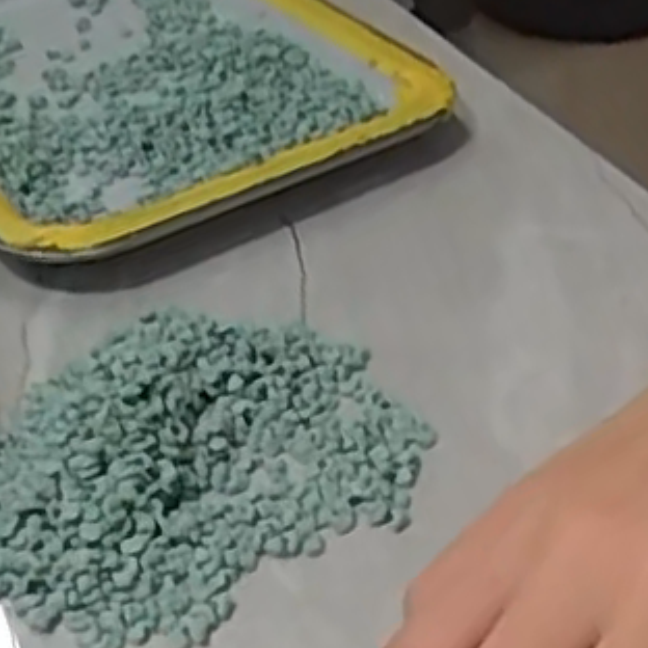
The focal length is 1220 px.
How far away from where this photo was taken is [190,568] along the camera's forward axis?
0.312m

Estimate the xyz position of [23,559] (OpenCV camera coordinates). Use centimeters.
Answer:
(-7.8, 6.1, 31.2)

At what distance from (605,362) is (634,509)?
0.506 ft

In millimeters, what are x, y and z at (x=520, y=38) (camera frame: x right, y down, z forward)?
(446, -651, 2808)

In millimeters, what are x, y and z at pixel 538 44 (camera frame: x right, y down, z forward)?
(478, -622, 2747)

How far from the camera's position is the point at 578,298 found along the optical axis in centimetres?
40.7

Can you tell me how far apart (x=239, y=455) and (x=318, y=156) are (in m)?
0.140

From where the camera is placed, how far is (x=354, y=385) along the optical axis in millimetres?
371

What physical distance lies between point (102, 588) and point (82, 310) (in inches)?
4.97

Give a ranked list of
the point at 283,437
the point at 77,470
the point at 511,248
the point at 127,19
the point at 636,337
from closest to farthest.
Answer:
the point at 77,470, the point at 283,437, the point at 636,337, the point at 511,248, the point at 127,19

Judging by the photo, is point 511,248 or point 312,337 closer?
point 312,337

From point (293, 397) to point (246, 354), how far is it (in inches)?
0.77

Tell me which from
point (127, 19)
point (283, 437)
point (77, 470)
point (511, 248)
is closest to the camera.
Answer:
point (77, 470)

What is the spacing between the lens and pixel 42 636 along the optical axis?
0.982 feet

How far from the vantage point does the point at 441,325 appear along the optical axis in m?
0.397

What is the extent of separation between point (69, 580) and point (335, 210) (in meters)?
0.192

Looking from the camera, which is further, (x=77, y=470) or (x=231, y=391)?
(x=231, y=391)

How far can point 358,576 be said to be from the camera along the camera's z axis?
1.029ft

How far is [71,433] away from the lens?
32.7 cm

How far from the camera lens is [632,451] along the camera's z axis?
0.811ft

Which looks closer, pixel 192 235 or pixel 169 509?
pixel 169 509

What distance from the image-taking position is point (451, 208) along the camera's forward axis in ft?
1.482

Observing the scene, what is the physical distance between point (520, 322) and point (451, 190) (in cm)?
8.3
